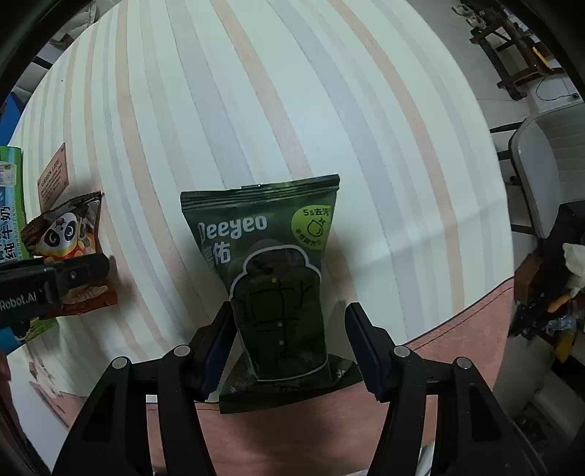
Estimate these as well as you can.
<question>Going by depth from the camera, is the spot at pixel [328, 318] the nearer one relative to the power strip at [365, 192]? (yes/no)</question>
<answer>This image doesn't seem to have a power strip in it.</answer>
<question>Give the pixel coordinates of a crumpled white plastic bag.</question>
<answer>I can't spot any crumpled white plastic bag.</answer>
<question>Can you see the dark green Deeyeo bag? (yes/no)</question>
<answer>yes</answer>
